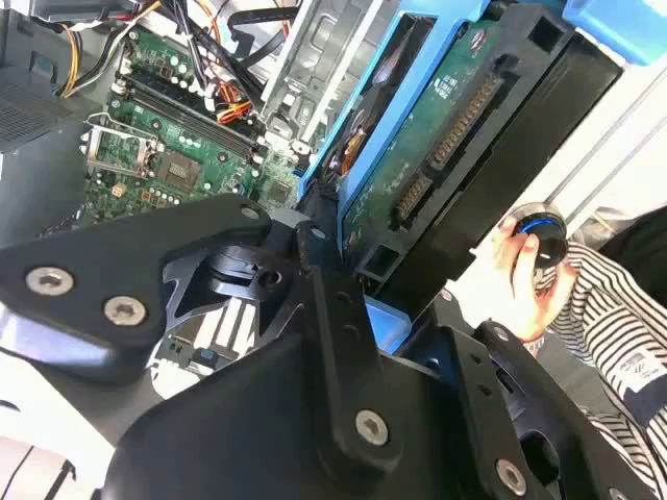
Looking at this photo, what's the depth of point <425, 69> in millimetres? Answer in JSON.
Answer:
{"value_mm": 116}
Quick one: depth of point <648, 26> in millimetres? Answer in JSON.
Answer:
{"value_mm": 75}
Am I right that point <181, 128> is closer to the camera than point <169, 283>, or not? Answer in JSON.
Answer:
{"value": false}
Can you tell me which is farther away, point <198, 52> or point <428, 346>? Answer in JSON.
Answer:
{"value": "point <198, 52>"}
